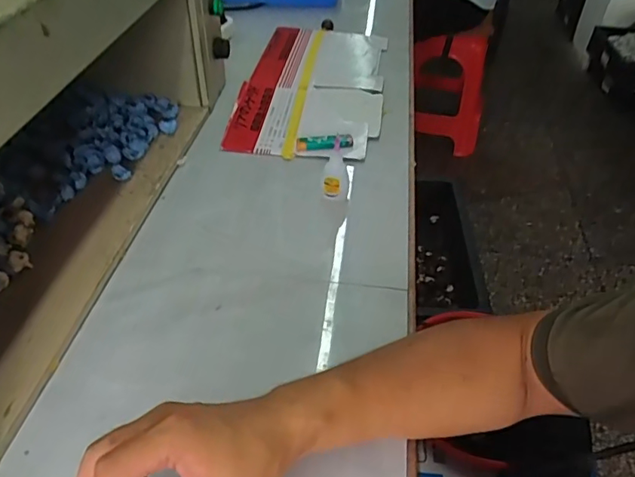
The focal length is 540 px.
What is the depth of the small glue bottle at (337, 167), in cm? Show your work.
Edges: (337, 135), (337, 200)
Real size ≈ 8.0 cm
Size in pixels = 200 - 135 = 65 px
Depth = focal length * real size / size in pixels = 540 * 8.0 / 65 = 66.5 cm
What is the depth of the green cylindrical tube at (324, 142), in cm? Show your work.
Edges: (296, 145), (353, 141)
Real size ≈ 8.1 cm
Size in pixels = sqrt((353 - 296)^2 + (145 - 141)^2) = 57 px
Depth = focal length * real size / size in pixels = 540 * 8.1 / 57 = 76.7 cm
